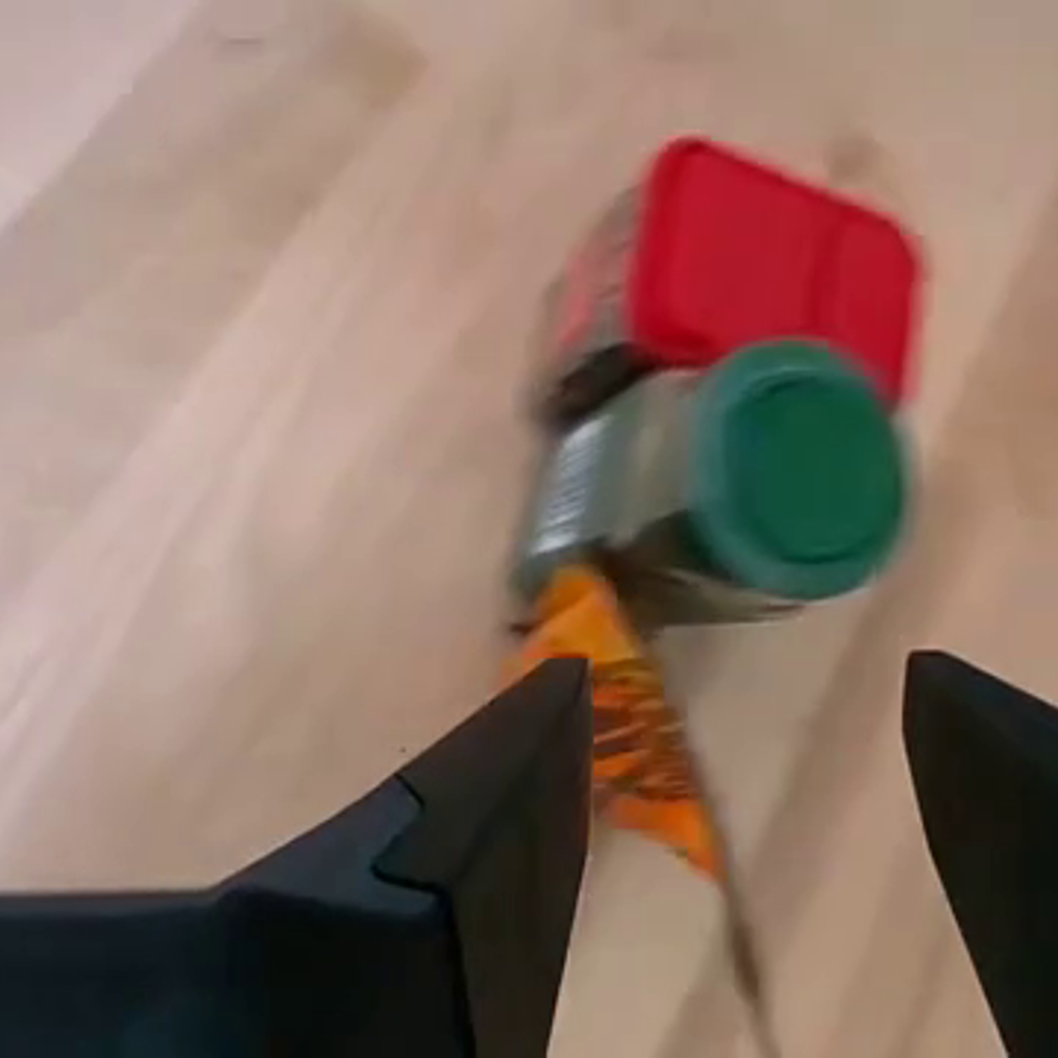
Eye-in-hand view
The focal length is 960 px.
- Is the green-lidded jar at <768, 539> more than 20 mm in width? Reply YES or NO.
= YES
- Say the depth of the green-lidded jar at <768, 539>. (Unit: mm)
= 153
